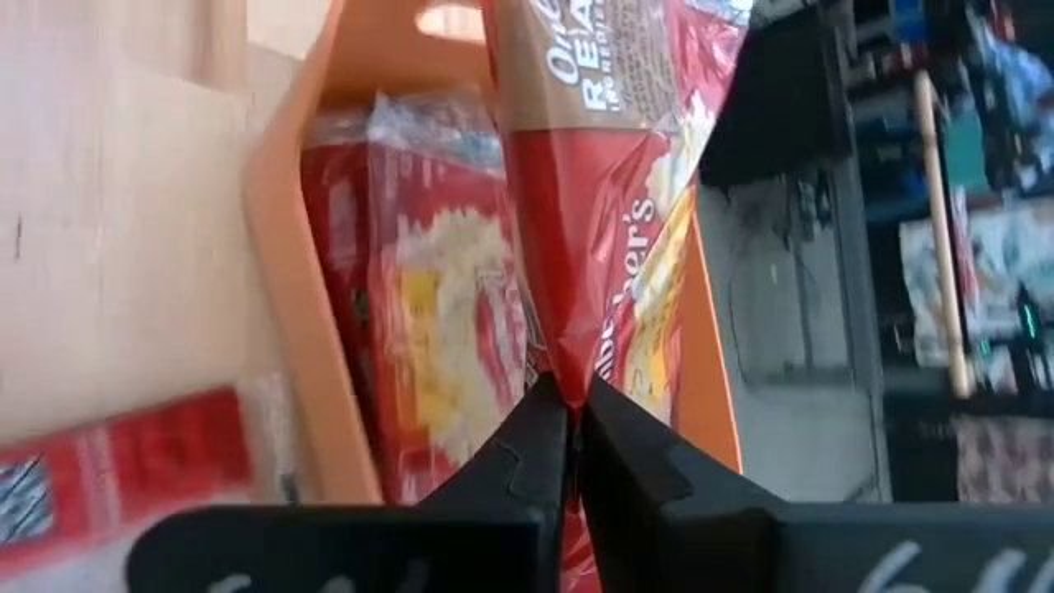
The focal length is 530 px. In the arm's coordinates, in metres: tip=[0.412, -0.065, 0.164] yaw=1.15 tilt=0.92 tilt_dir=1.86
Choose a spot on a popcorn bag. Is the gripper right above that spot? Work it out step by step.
Popcorn bag: pixel (448, 330)
Spot straight below the gripper: (343, 392)
Gap right in the picture ~ 0.046 m
Gap up in the picture ~ 0.026 m
Picture right, in the arm's axes = (cos(yaw), sin(yaw)) = (cos(1.15), sin(1.15)) = (0.408, 0.913)
Picture up, in the arm's axes = (-sin(yaw), cos(yaw)) = (-0.913, 0.408)
Move = gap right * picture right + gap up * picture up = 0.046 * (0.408, 0.913) + 0.026 * (-0.913, 0.408) = (-0.005, 0.053) m
Goal = tip + move = (0.412, -0.065) + (-0.005, 0.053) = (0.407, -0.012) m
Length of the move = sqrt((-0.005)**2 + 0.053**2) = 0.053 m
Lined up (within 0.02 m)? 0.053 >= 0.02, so no
